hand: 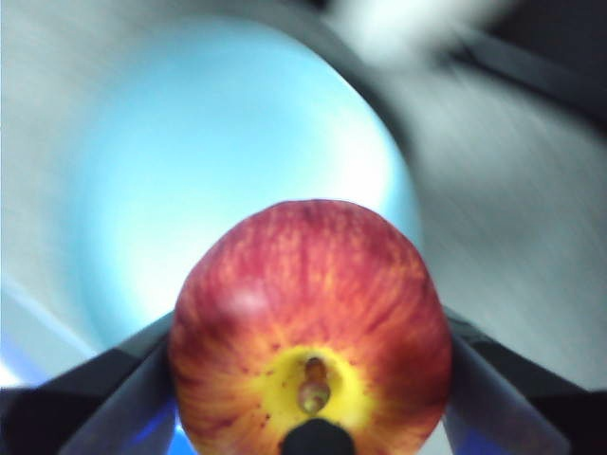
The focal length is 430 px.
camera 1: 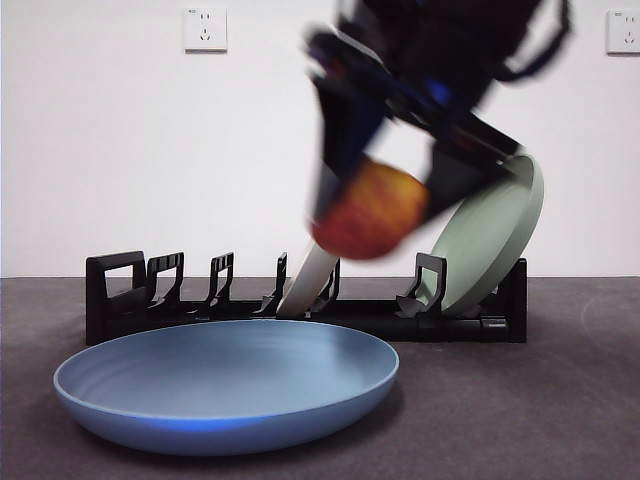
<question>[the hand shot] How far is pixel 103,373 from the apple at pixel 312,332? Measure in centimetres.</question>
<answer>Approximately 3.5 cm.</answer>
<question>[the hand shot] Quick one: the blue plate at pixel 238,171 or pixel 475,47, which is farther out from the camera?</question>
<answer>The blue plate at pixel 238,171 is further away.</answer>
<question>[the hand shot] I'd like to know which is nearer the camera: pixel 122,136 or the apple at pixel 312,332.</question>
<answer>the apple at pixel 312,332</answer>
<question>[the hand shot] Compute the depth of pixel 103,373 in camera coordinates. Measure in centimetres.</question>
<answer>Approximately 7.0 cm.</answer>
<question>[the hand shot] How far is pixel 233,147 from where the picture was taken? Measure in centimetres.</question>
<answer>Somewhere near 24.8 cm.</answer>
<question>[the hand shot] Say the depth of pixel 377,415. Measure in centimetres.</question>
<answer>Depth: 8.4 cm.</answer>
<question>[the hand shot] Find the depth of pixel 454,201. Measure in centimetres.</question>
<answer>Close to 22.1 cm.</answer>
